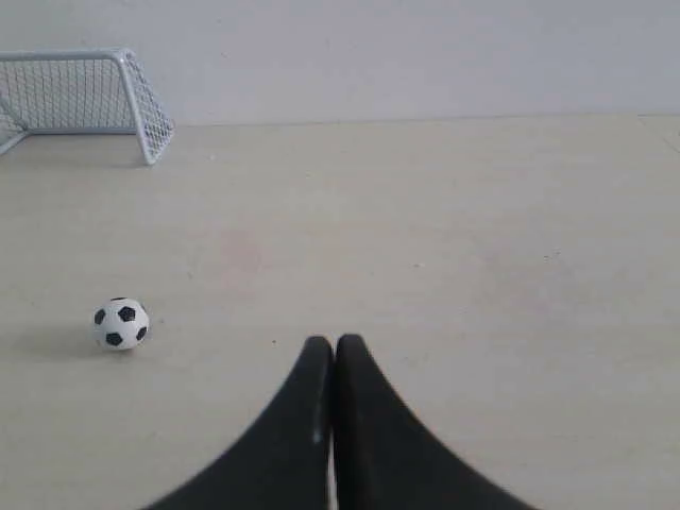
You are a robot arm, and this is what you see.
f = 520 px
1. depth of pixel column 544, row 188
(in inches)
20.5 inches.
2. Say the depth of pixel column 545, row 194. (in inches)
20.2 inches.
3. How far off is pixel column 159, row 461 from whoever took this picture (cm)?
29.6 centimeters.
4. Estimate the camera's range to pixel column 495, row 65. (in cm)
61.1 centimeters.
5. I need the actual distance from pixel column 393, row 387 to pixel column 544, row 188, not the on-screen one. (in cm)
29.0 centimeters.
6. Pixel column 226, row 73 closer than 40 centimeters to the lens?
No.
